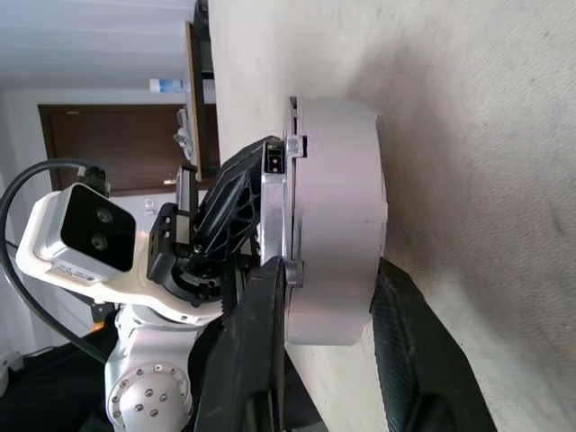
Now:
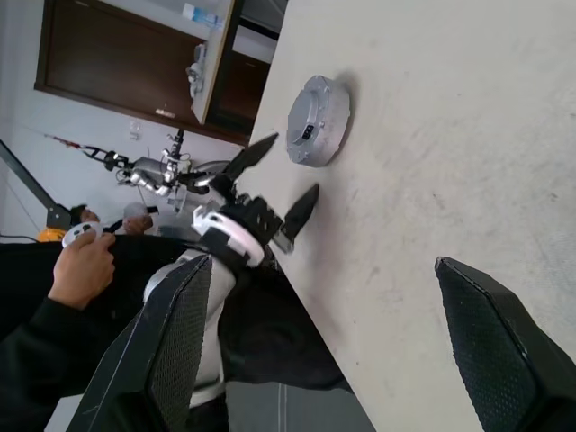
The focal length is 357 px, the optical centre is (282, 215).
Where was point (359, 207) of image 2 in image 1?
hidden
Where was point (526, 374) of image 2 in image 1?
on the gripper
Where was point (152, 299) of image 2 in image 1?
on the gripper
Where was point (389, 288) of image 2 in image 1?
hidden
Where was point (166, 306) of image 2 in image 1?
on the gripper
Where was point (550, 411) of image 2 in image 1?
on the gripper
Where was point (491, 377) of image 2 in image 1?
on the gripper
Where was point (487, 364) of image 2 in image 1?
on the gripper
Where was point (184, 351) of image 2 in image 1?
on the gripper
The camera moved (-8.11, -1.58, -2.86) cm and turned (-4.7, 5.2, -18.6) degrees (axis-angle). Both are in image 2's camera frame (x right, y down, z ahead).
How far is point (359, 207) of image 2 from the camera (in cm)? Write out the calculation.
Match in image 1: hidden, so can't triangulate
Estimated depth ≈ 30.2 cm
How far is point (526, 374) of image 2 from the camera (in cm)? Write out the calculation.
Match in image 1: it moves with the camera, so can't triangulate
Estimated depth ≈ 6.4 cm
